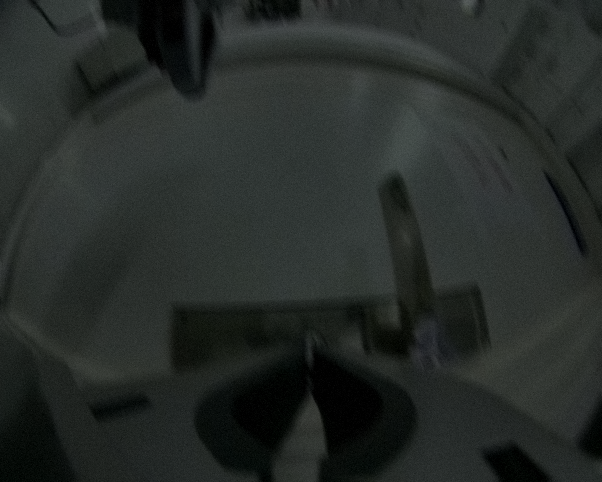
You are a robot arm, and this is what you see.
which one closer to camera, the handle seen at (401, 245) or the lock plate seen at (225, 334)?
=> handle
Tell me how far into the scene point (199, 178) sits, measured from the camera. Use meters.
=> 0.232
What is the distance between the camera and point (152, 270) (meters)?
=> 0.178
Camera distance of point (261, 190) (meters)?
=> 0.218
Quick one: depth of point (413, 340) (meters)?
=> 0.090
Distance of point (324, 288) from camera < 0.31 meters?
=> Yes.
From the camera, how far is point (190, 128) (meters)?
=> 0.294
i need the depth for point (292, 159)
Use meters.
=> 0.240
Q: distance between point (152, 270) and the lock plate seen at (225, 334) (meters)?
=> 0.121
